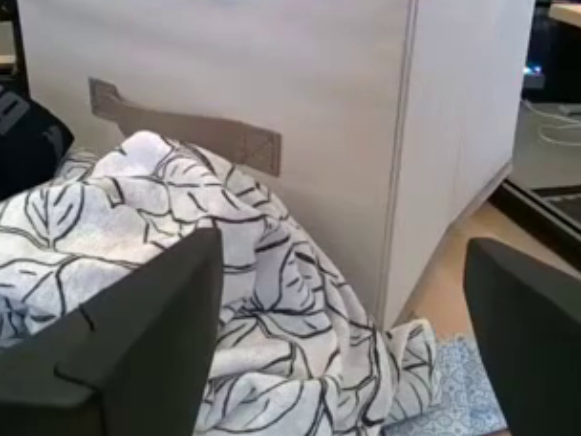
straight-line distance the spot at (570, 354) to the spot at (146, 8) (cm): 32.0
3D dist the spot at (432, 150) to the spot at (560, 408) (cm): 27.0
more distant: the spot at (31, 43) or the spot at (570, 354): spot at (31, 43)
spatial distance the spot at (325, 0) to the spot at (488, 402) (cm): 21.8
